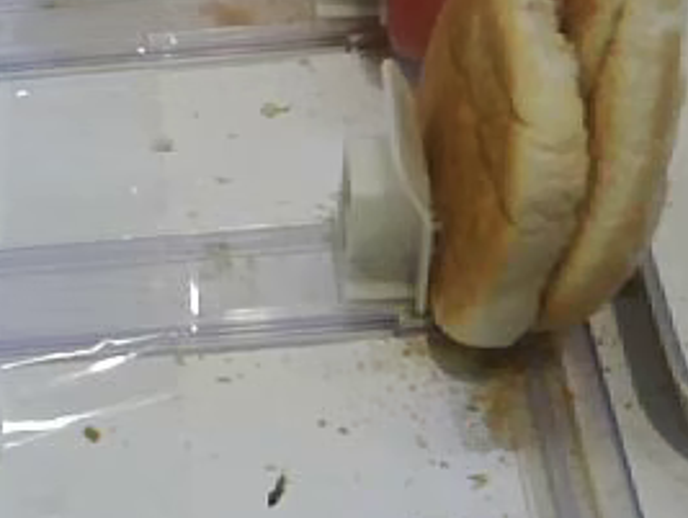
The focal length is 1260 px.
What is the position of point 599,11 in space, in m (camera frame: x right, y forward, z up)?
(0.051, 0.268, 0.050)

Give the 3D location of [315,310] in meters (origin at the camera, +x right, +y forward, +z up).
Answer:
(-0.007, 0.328, -0.013)

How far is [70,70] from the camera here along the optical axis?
0.374 m

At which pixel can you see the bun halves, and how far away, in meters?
(547, 130), 0.259 meters

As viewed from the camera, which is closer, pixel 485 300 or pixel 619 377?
pixel 485 300

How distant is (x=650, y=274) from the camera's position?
1.066 ft

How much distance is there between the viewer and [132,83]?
1.224 feet

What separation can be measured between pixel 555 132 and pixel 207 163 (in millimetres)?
126

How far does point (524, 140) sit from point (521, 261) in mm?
26

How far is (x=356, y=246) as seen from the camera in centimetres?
31.0

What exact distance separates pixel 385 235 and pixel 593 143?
60 millimetres

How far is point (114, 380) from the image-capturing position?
1.027 ft

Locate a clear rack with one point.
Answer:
[127,295]

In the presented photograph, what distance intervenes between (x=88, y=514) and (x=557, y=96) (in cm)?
14.1

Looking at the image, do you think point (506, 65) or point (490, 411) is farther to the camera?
point (490, 411)

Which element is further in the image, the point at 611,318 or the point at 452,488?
the point at 611,318

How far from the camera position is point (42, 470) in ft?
0.975

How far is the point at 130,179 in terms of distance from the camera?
35.2 centimetres

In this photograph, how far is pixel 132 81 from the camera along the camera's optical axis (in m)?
0.374
